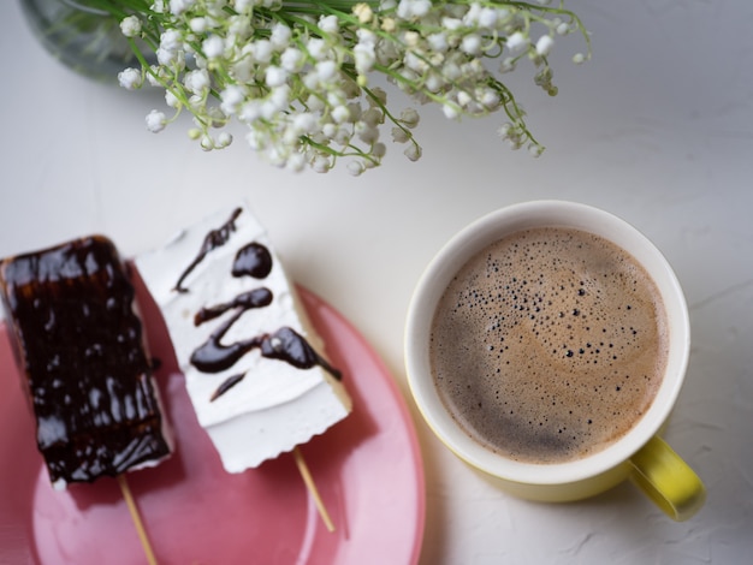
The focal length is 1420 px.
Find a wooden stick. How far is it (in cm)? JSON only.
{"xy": [312, 488], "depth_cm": 48.7}
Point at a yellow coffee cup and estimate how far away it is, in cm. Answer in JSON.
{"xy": [594, 465], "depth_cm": 42.5}
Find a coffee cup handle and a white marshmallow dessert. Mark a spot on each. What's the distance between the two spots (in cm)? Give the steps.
Coffee cup handle: at (668, 480), depth ≈ 41.8 cm
White marshmallow dessert: at (243, 339), depth ≈ 48.7 cm
Difference in the image plane ≈ 13.7 cm
Depth difference = 48.7 - 41.8 = 6.9 cm
Straight-line distance = sqrt(difference in the image plane^2 + depth difference^2) = sqrt(13.7^2 + 6.9^2) = 15.3 cm
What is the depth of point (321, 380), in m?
0.479
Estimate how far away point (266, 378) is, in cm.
48.3
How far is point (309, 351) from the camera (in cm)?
48.0
